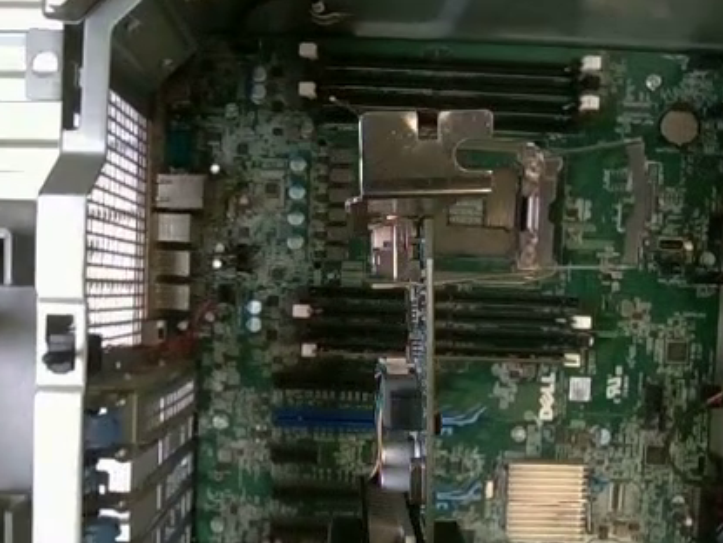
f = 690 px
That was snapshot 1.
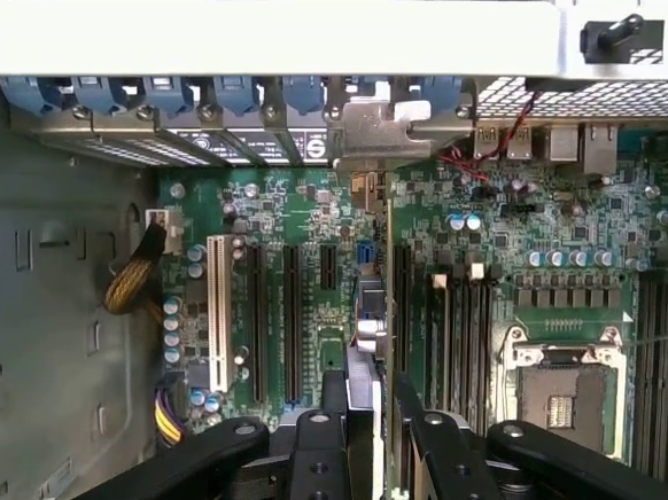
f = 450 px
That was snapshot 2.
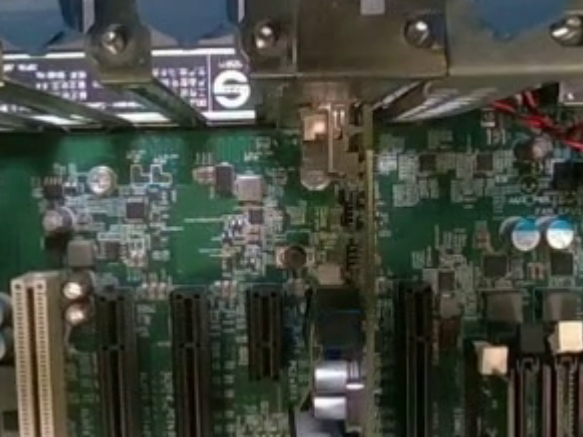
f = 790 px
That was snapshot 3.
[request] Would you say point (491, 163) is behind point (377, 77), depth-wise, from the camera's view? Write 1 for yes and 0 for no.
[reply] 1
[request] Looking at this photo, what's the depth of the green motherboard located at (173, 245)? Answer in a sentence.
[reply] The green motherboard located at (173, 245) is at a depth of 8.6 inches.
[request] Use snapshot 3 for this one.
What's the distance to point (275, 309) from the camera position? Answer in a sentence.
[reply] Point (275, 309) lies at roughly 8.4 inches from the camera.
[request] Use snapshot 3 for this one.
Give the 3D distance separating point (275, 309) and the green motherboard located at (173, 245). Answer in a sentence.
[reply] The estimated distance from the green motherboard located at (173, 245) to point (275, 309) is 1.3 inches.
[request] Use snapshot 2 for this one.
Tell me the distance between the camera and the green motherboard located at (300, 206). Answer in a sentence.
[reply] From the lens, the green motherboard located at (300, 206) is about 10.1 inches away.
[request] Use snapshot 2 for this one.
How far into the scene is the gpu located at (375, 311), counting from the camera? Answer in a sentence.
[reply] The gpu located at (375, 311) appears at a camera distance of 5.7 inches.
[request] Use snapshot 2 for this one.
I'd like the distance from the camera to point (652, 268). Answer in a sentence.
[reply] The z-distance from the camera to point (652, 268) is 10.2 inches.
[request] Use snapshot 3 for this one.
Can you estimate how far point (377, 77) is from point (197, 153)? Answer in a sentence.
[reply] Measured in 3D, the distance from point (197, 153) to point (377, 77) is 4.5 inches.
